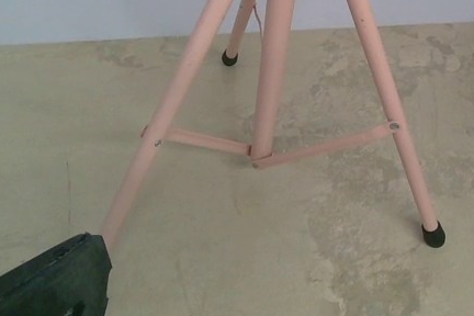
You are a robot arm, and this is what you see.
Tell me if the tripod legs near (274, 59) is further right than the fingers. No.
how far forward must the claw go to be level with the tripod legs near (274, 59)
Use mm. Approximately 227 mm.
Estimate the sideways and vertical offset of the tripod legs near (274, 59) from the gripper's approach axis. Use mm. Left 20 mm and down 35 mm.
